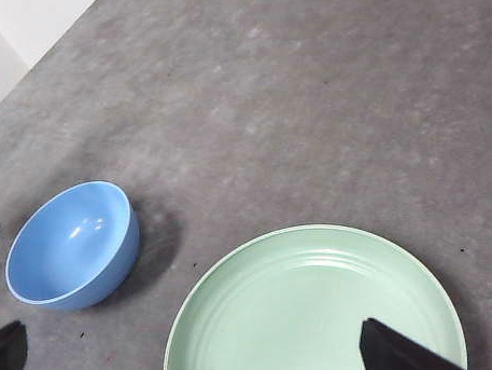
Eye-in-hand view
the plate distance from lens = 34.1 centimeters
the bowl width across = 12.9 centimeters
